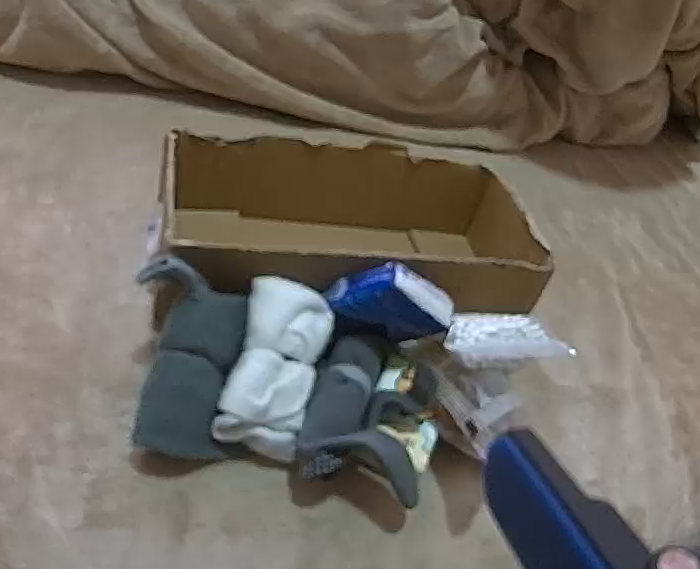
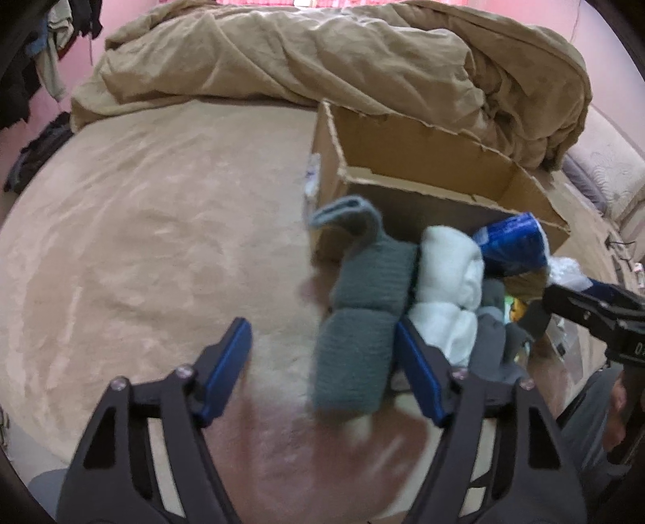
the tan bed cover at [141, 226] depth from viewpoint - 6 inches
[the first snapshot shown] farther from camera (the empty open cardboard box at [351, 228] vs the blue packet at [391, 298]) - the empty open cardboard box
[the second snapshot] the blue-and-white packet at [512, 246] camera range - 4 inches
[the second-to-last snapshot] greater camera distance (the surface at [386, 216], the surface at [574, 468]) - the surface at [386, 216]
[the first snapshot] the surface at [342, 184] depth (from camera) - 18 inches
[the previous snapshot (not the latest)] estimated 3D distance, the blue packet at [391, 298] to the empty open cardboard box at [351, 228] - 6 inches
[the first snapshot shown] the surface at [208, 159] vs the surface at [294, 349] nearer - the surface at [294, 349]
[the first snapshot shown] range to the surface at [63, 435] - 12 inches
